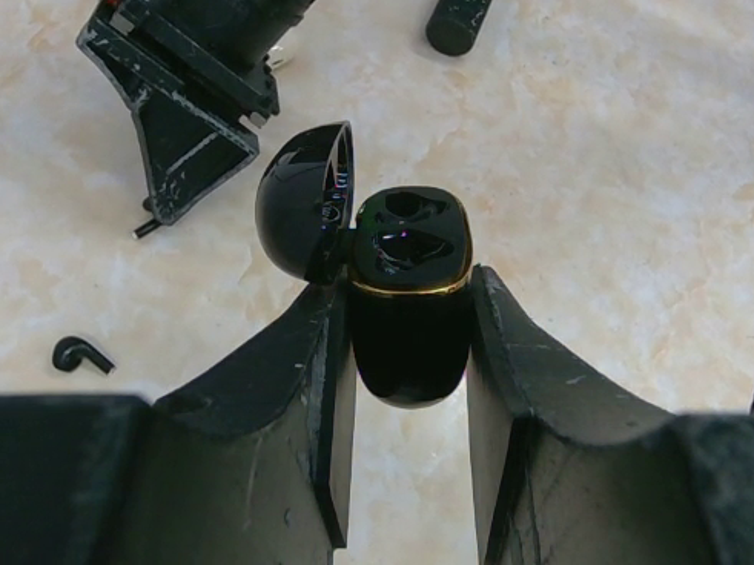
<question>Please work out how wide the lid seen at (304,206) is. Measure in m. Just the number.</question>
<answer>0.018</answer>
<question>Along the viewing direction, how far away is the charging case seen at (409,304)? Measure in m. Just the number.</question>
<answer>0.110</answer>
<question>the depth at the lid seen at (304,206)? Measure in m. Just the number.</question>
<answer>0.119</answer>
